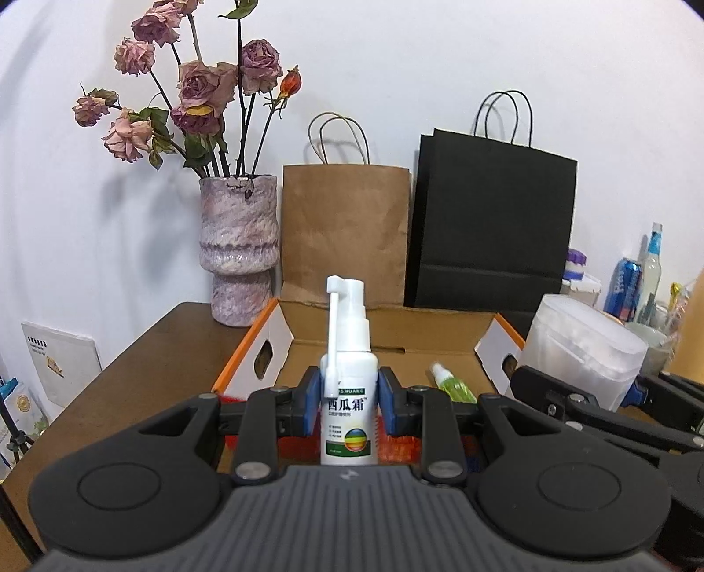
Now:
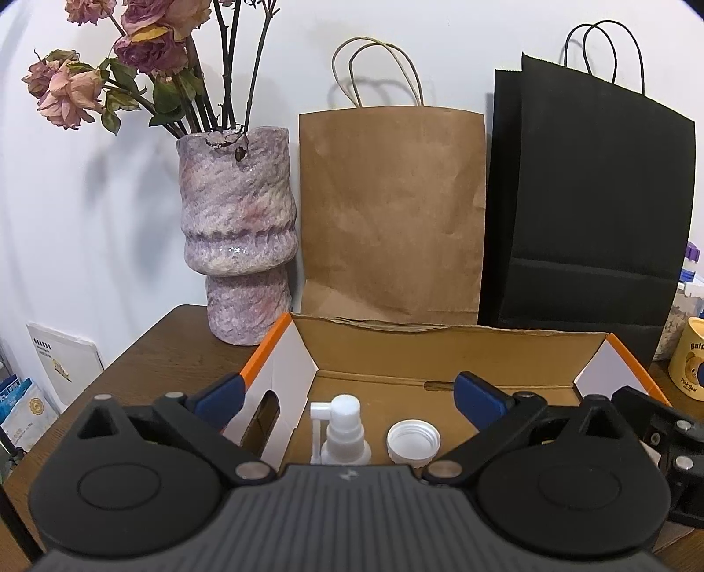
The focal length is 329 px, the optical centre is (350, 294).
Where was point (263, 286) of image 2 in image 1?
[255, 283]
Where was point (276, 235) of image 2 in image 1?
[267, 248]
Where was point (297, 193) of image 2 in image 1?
[279, 221]
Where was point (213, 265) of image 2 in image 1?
[224, 267]
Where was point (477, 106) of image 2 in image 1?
[407, 160]
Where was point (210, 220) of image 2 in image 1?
[225, 236]
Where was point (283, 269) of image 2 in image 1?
[268, 274]
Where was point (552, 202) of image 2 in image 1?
[449, 227]
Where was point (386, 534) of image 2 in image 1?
on the gripper
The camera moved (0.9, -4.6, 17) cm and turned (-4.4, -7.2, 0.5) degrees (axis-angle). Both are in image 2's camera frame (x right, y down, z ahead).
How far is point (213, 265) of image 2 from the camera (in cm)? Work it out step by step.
Same point in image 1: (224, 267)
Lens distortion: too large to triangulate
Estimated depth ≈ 31.3 cm
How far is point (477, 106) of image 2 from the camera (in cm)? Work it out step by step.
Same point in image 1: (407, 160)
Lens distortion: too large to triangulate
Estimated depth ≈ 32.5 cm
